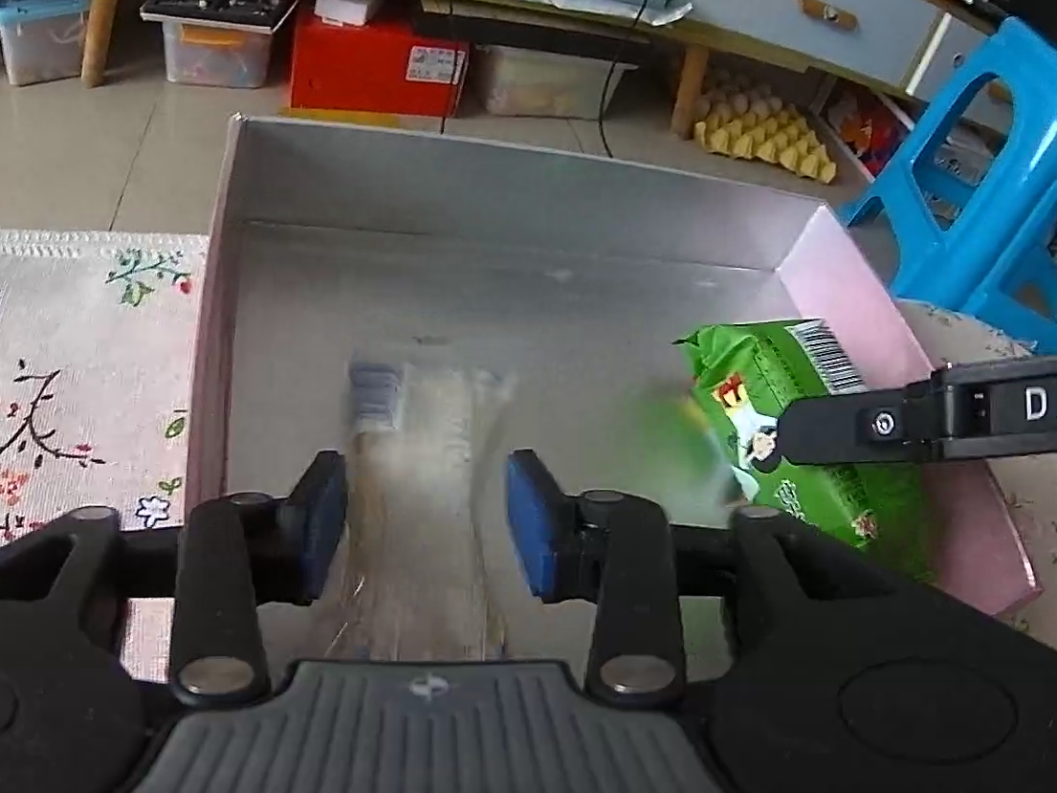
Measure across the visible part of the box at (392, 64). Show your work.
Physical size ≈ 22.5 cm
Endpoints: (291, 58), (465, 69)
Size in the image = √((465 − 291)² + (69 − 58)²) = 174 px
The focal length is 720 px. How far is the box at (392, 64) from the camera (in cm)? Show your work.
Depth = focal length × physical size / size in the image = 720 × 22.5 / 174 = 93.1 cm
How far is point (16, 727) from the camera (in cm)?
4.6
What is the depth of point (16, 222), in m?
0.681
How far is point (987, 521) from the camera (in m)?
0.180
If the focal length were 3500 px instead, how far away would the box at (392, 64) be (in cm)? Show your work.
Depth = focal length × physical size / size in the image = 3500 × 22.5 / 174 = 452.6 cm
